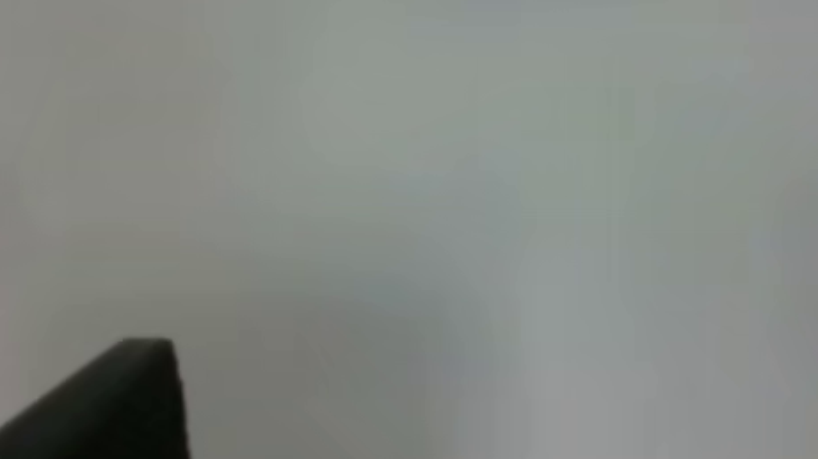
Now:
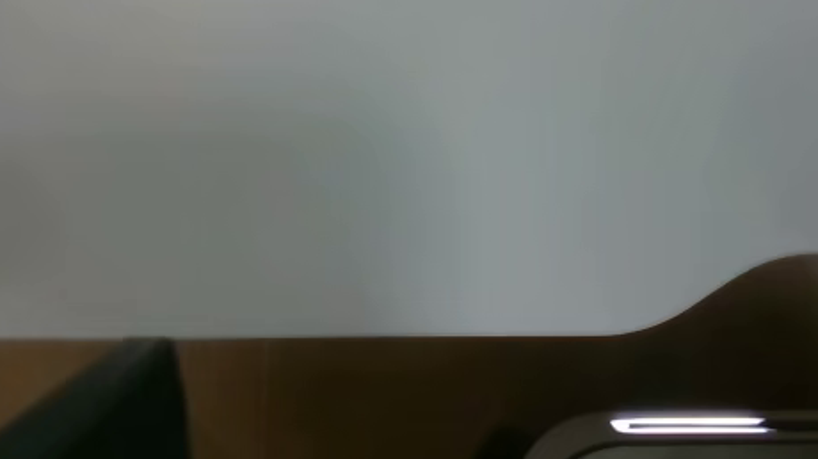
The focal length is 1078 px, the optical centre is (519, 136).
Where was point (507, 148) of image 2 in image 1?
[590, 339]
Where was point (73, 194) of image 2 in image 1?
[183, 349]
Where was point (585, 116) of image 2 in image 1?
[667, 315]
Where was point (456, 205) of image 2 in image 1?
[537, 391]
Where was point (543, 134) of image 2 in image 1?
[625, 329]
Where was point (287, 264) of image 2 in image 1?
[373, 434]
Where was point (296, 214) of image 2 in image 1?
[386, 386]
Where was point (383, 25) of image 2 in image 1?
[483, 213]
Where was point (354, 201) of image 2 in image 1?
[442, 378]
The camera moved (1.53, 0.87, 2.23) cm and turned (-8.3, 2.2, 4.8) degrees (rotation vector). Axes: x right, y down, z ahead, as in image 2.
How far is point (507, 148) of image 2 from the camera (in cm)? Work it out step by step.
In image 1: (590, 339)
Lens distortion: small
With the camera's turn undone = (590, 339) rotated by (8.3, -2.2, -4.8) degrees = (558, 176)
Parallax in x = 558 - 507 = 51 px
Pixels from centre = 558 - 519 = 39 px
Depth = (focal length * move right - pixels from centre * move ahead) / parallax = (1078 * 1.53 - 39 * 2.23) / 51 = (1649.34 - 86.97) / 51 = 1562.37 / 51 = 30.6 cm
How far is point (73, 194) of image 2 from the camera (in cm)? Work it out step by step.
In image 1: (183, 349)
Lens distortion: small
With the camera's turn undone = (183, 349) rotated by (8.3, -2.2, -4.8) degrees = (157, 221)
Parallax in x = 157 - 73 = 84 px
Pixels from centre = 157 - 519 = -362 px
Depth = (focal length * move right - pixels from centre * move ahead) / parallax = (1078 * 1.53 - (-362) * 2.23) / 84 = (1649.34 - (-807.26)) / 84 = 2456.6 / 84 = 29.2 cm
